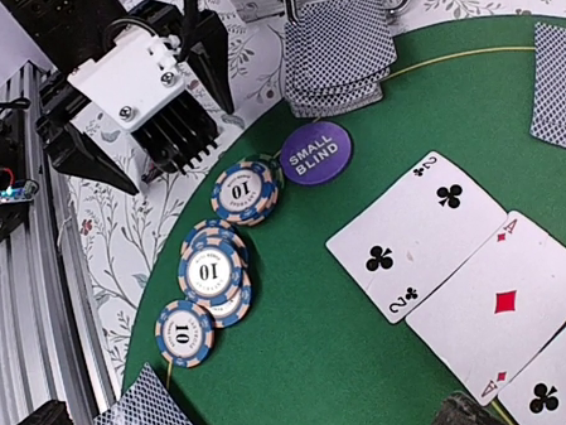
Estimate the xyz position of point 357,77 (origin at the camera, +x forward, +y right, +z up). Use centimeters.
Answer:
(26.3, 4.8, 8.5)

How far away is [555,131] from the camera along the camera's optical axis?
21.5cm

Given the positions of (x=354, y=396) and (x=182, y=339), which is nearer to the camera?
(x=354, y=396)

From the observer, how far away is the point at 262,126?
29.7cm

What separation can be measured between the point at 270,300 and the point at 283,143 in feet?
0.348

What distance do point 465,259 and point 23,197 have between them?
37.3 centimetres

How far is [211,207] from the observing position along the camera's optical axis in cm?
28.0

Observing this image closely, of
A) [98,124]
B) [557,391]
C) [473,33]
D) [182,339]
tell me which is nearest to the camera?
[557,391]

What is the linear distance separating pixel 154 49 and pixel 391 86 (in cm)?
15.7

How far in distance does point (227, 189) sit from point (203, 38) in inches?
3.69

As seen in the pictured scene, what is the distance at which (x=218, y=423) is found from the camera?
214 mm

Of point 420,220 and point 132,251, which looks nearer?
point 420,220

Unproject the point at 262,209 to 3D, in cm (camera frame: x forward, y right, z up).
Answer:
(25.0, -1.2, 0.1)

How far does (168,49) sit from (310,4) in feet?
0.610

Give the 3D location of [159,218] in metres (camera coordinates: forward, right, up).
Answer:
(0.298, -0.088, -0.005)

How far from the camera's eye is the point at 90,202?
1.097 ft

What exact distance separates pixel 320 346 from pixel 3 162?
1.240ft

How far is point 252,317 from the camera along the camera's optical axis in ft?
0.777

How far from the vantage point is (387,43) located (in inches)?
10.05

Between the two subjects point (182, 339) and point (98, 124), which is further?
point (98, 124)

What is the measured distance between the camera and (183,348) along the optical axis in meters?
0.236

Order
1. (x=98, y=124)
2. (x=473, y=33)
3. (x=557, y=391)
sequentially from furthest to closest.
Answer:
(x=98, y=124), (x=473, y=33), (x=557, y=391)

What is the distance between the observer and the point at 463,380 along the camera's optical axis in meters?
0.179
